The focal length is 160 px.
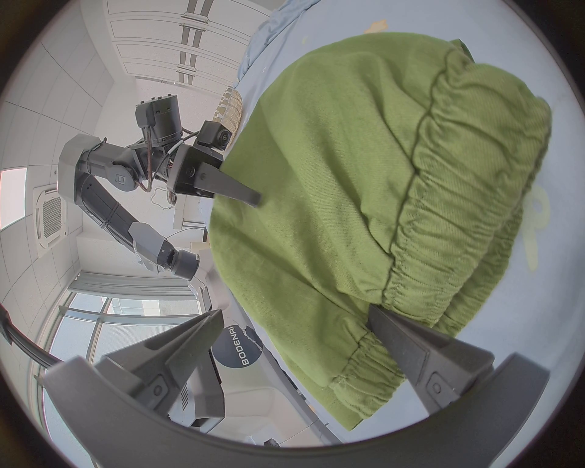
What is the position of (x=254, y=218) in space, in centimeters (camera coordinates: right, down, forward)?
(-3.9, -1.6, 16.1)

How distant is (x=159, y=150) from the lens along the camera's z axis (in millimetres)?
158

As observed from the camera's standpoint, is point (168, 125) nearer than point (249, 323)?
Yes

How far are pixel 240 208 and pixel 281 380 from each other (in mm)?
228

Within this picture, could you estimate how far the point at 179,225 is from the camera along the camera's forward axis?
110.05 inches

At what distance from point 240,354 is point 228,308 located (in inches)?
4.02

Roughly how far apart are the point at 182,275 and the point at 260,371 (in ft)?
1.201

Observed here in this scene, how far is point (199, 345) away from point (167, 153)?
0.217 metres

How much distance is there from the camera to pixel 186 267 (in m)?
0.399

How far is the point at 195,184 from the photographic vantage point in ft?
0.470

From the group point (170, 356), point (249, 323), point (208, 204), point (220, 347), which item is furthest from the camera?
point (208, 204)

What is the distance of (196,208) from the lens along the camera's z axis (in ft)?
9.598

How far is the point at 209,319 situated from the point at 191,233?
12.367 feet

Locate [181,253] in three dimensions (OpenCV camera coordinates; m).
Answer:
(-0.320, 0.055, 0.400)

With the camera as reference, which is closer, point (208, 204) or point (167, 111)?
point (167, 111)

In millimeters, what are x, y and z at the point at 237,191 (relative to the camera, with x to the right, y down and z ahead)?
(-53, -43, 147)

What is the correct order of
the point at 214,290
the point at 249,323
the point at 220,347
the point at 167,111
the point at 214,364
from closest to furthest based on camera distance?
the point at 167,111 < the point at 214,364 < the point at 220,347 < the point at 249,323 < the point at 214,290

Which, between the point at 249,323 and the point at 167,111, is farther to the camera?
the point at 249,323

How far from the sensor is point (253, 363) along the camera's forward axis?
178 millimetres

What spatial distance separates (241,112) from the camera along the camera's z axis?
1.355ft

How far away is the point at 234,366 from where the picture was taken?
0.168 metres

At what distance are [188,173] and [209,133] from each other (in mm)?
65

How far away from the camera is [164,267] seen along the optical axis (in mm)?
357
